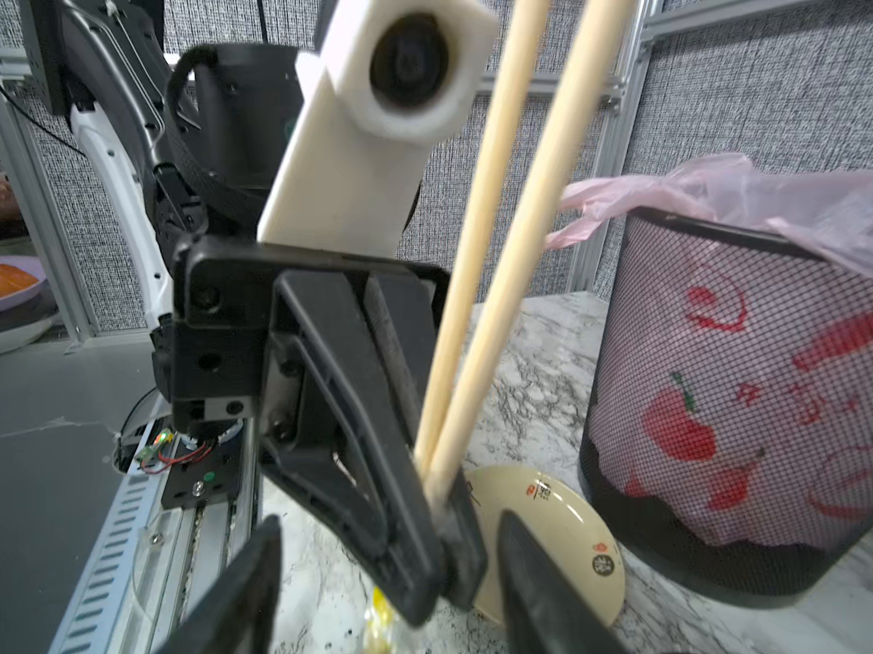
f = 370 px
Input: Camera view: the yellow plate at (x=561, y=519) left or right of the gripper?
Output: Should be right.
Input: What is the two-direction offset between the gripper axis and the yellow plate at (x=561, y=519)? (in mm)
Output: The gripper should go 160mm right and 225mm down.
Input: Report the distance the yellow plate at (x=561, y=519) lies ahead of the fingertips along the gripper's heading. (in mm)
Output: It's 178mm.
